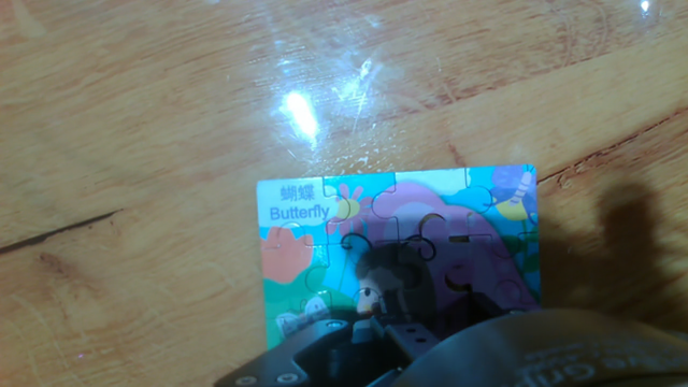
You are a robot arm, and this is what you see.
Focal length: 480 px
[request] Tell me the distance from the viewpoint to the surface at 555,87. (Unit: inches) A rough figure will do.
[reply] 8 in
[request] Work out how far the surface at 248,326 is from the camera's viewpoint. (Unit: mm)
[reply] 216 mm
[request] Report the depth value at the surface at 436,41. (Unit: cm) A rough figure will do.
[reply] 21 cm
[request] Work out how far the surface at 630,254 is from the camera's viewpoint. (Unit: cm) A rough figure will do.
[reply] 22 cm
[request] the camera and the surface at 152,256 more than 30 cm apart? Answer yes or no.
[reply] no
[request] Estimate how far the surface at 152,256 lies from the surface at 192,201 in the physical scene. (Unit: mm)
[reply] 30 mm
